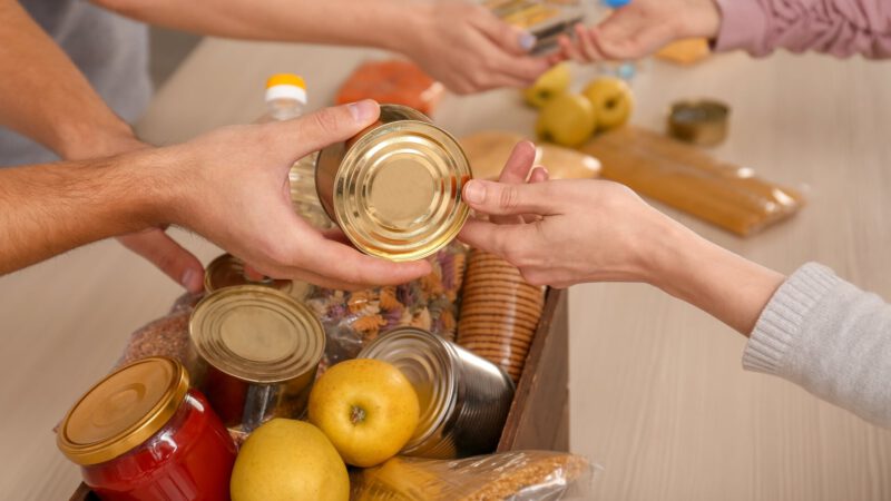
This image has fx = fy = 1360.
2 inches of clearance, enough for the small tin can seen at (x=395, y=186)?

no

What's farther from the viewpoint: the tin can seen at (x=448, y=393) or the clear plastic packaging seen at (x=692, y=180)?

the clear plastic packaging

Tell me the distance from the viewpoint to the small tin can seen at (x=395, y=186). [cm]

86.1 centimeters

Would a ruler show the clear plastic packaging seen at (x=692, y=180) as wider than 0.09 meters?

no

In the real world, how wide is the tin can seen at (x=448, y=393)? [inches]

3.2 inches

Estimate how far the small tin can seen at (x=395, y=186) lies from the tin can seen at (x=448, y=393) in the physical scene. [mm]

137 millimeters

